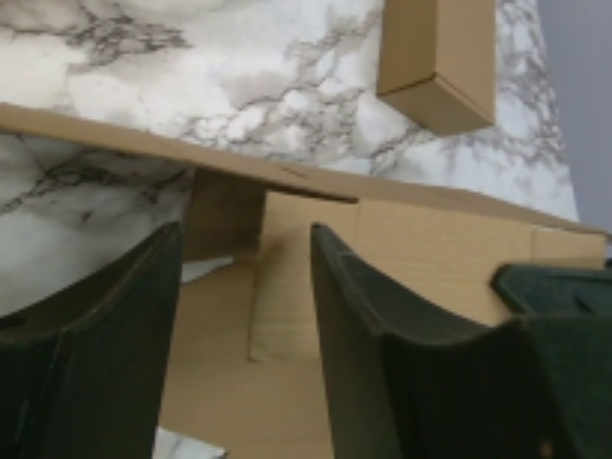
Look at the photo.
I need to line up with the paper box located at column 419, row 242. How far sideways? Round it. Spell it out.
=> Right by seven centimetres.
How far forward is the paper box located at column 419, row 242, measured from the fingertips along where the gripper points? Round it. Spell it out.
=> Two centimetres.
